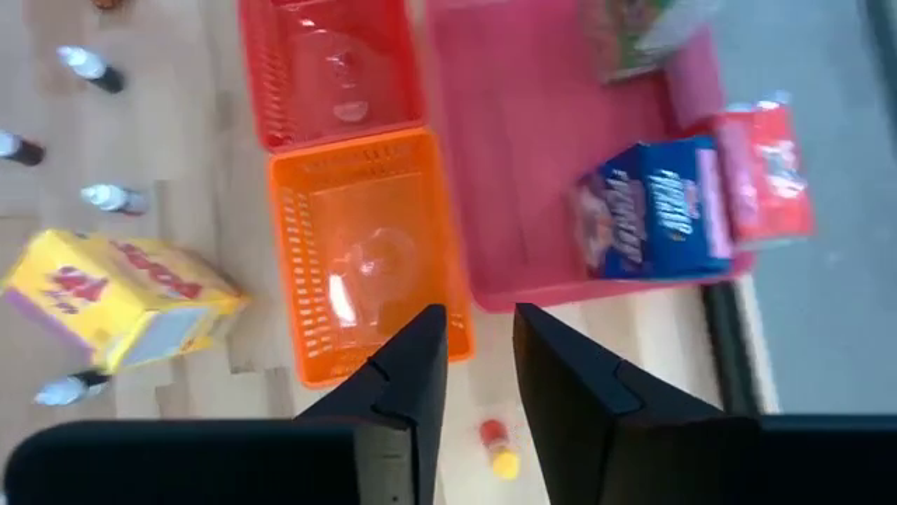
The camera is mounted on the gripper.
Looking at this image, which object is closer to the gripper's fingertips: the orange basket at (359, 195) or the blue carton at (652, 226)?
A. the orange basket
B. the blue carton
B
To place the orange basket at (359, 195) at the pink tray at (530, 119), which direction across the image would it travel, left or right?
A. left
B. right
B
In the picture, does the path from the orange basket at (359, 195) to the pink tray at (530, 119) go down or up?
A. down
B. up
B
